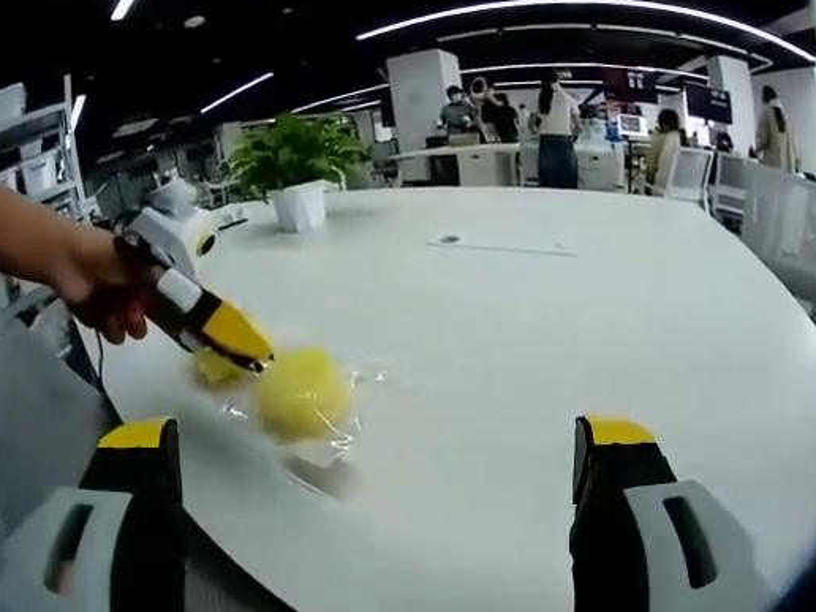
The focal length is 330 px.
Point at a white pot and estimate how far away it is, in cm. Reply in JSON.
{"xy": [299, 204], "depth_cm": 85.7}
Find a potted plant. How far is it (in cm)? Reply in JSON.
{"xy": [285, 163], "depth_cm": 79.3}
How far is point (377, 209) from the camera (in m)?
1.06
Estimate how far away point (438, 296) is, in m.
0.45
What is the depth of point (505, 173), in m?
3.11
